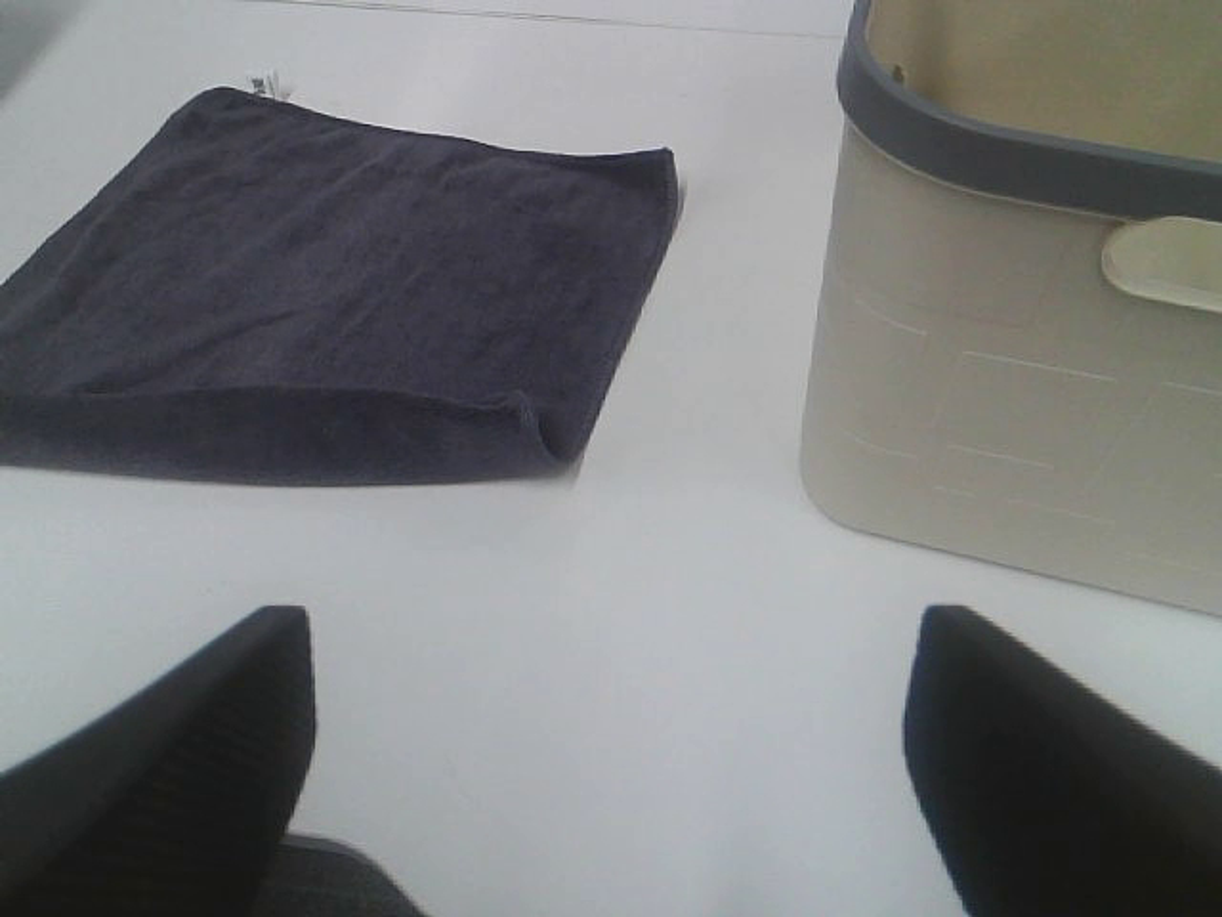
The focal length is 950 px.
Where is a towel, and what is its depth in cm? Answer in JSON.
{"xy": [346, 287], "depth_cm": 51.8}
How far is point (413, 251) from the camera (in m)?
0.537
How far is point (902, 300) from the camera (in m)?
0.301
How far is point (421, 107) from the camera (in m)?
0.628
